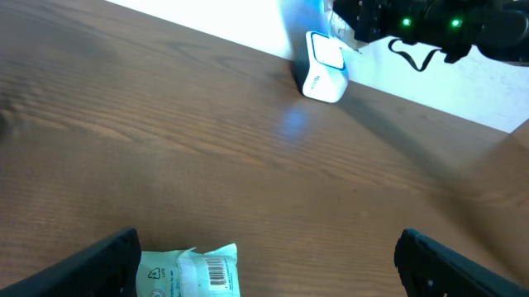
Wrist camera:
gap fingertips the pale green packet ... 125 mm
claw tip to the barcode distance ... 131 mm
